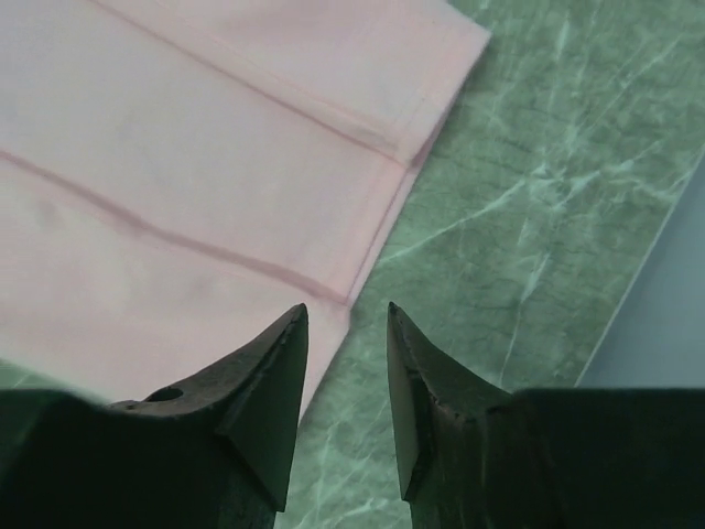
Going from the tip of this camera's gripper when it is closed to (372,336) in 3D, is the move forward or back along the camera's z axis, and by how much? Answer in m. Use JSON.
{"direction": "forward", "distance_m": 0.101}

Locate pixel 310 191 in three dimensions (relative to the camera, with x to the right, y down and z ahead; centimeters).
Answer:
(-2.7, -3.8, 23.4)

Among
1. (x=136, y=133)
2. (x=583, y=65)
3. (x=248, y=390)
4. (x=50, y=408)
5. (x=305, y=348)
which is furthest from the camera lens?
(x=583, y=65)

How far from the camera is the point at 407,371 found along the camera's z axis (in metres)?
0.090

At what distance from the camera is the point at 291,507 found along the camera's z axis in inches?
10.17

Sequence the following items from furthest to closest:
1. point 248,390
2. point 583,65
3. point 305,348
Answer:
point 583,65 → point 305,348 → point 248,390

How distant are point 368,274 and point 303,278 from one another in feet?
0.119

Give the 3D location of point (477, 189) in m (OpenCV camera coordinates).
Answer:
(0.066, -0.041, 0.246)

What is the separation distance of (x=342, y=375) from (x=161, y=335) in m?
0.102

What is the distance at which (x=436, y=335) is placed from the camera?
0.834 ft

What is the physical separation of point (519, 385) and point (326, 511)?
0.461ft

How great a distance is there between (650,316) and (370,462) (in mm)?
192

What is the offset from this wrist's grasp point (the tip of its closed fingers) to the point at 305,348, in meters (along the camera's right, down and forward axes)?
(-0.014, 0.011, 0.001)

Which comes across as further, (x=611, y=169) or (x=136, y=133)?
(x=611, y=169)

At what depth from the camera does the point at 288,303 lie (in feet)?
0.787

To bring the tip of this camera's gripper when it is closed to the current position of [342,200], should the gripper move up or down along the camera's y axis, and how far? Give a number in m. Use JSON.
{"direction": "up", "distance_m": 0.052}

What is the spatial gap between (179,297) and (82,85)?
117 mm

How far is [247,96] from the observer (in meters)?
0.224

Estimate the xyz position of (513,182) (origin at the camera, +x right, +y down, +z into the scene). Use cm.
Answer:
(8.8, -4.6, 24.8)

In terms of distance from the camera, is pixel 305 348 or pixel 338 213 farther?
pixel 338 213

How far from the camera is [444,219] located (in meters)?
0.246

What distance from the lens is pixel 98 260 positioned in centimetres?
22.6

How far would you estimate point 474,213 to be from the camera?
247 millimetres

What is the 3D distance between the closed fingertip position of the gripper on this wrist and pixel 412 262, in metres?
0.105

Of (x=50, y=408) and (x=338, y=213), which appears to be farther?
(x=338, y=213)

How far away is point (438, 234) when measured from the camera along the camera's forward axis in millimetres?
247

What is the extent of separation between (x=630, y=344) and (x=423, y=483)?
0.832 ft
